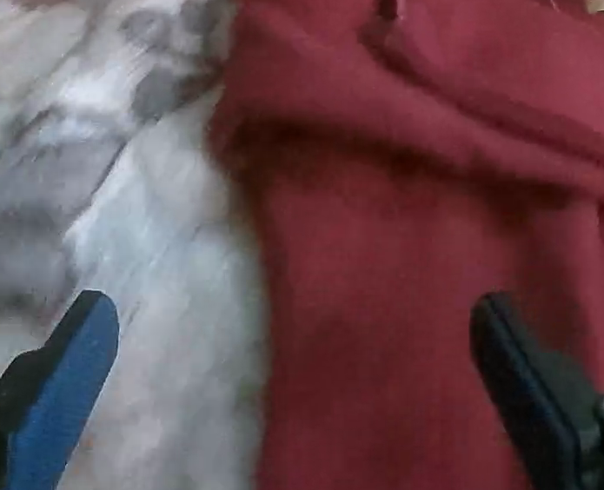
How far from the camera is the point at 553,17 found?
0.682 feet

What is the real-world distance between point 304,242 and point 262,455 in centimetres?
5.9

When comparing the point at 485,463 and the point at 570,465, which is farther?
the point at 485,463

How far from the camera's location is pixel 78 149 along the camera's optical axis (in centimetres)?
16.0

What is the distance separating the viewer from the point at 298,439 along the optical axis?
0.423 ft

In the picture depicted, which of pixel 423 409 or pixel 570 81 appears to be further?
pixel 570 81

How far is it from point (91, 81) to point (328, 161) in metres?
0.090

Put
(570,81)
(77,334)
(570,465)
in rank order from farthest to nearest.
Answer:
(570,81) → (77,334) → (570,465)

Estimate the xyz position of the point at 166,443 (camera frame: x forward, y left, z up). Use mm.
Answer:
(133, 35, -54)

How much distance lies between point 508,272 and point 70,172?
138mm

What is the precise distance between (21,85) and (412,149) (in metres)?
0.149

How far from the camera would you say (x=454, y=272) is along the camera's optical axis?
151 millimetres

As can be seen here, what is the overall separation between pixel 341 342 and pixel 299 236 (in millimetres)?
32

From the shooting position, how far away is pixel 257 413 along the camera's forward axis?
139mm

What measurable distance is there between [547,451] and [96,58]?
0.185 metres

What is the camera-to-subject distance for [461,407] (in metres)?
0.134

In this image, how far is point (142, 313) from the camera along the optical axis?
0.146 metres

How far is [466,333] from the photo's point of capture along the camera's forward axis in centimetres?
14.3

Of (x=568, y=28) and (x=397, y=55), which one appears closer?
(x=397, y=55)

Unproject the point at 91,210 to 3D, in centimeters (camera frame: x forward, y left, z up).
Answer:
(15.6, 6.5, 0.9)

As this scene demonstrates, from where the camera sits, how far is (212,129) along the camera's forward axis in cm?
16.9

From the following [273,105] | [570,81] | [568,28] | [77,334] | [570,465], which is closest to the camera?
[570,465]

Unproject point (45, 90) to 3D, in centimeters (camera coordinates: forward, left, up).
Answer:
(17.1, 9.3, 5.3)
